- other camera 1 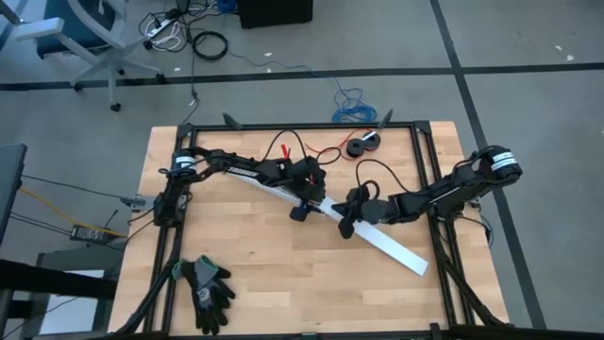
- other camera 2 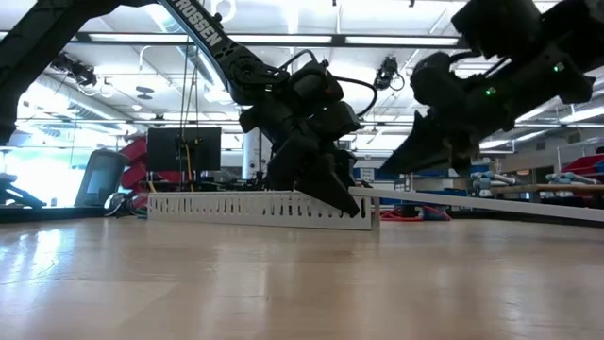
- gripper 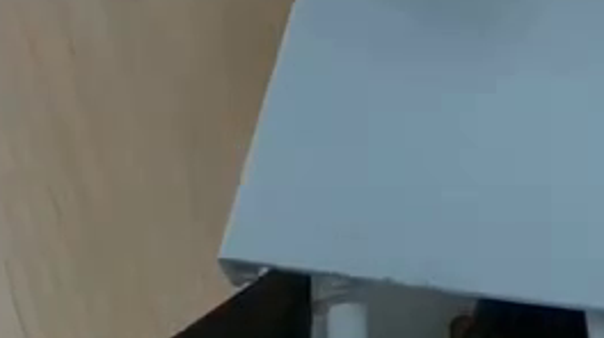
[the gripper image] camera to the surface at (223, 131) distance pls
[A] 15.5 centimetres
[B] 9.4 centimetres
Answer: A
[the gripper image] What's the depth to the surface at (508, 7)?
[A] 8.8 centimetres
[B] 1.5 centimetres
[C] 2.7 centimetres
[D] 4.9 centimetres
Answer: A
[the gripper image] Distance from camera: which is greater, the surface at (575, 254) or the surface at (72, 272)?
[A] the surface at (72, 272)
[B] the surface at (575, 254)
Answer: A
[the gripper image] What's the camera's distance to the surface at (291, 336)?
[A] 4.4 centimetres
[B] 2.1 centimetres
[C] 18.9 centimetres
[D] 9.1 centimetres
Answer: D
